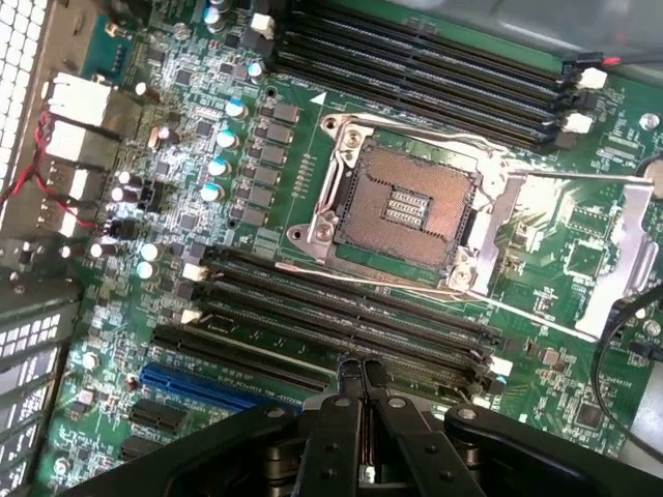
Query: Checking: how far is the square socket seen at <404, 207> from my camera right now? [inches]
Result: The camera is 7.8 inches from the square socket seen at <404, 207>.
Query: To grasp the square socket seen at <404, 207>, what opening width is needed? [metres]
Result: The square socket seen at <404, 207>: about 0.058 metres.
